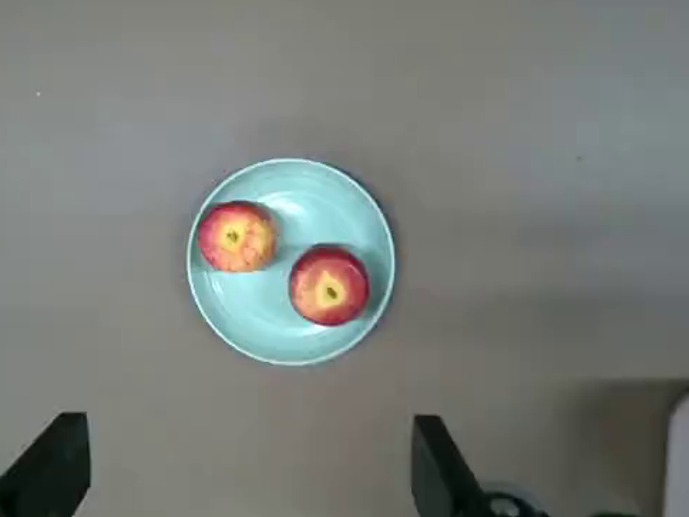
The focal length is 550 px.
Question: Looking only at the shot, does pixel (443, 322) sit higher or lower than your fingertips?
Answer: Higher

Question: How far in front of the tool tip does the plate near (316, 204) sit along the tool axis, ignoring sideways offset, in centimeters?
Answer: 39.4 cm

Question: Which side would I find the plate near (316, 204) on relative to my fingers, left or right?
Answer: Right

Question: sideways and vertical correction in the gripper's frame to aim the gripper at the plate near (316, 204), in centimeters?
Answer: Right 3.5 cm; up 4.0 cm

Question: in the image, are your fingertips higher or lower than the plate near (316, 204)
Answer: Lower

